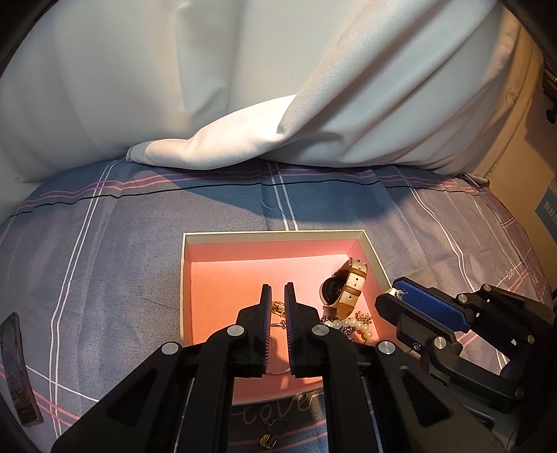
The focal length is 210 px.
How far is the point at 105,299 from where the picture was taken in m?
0.17

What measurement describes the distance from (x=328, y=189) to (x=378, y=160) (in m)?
0.11

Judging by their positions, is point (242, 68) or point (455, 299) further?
point (242, 68)

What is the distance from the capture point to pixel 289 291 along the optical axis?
0.370ft

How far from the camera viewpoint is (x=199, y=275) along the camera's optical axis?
0.22 meters

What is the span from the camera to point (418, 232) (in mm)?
317

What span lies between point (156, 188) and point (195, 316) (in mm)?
210

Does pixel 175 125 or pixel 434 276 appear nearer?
pixel 434 276

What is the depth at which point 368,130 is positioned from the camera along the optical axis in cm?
25.1

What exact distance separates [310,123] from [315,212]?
0.420ft

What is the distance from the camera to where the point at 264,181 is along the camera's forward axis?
33.1 centimetres

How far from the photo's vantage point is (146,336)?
16.2 cm

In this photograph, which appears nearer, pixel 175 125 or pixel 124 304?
pixel 124 304

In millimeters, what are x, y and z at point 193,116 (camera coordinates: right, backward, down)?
(-138, -291, -193)

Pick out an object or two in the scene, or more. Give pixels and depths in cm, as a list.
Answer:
- tan leather-strap watch [348, 286]: 18.5 cm
- plaid bedsheet [104, 244]: 21.5 cm

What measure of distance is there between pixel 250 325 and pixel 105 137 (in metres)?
0.39

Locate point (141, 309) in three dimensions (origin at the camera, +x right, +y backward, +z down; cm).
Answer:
(-14.0, -17.7, 7.6)

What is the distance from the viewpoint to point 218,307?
7.86 inches
